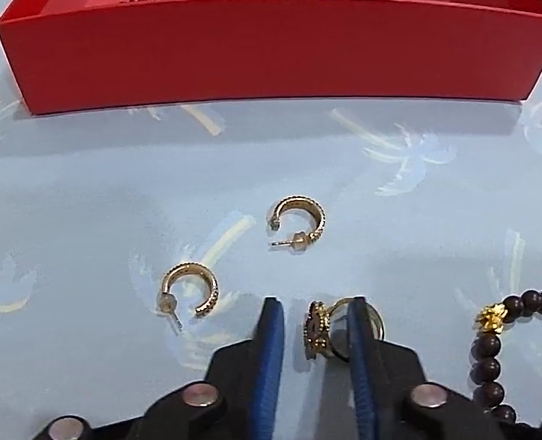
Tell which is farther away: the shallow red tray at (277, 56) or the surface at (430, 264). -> The shallow red tray at (277, 56) is the more distant one.
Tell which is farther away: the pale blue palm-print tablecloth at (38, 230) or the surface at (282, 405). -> The pale blue palm-print tablecloth at (38, 230) is the more distant one.
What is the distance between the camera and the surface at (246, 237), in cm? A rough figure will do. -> It's 15 cm away.
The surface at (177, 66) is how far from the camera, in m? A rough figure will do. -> Around 0.16 m.
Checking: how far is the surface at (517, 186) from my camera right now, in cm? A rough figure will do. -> It's 16 cm away.
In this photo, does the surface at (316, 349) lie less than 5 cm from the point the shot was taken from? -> Nope
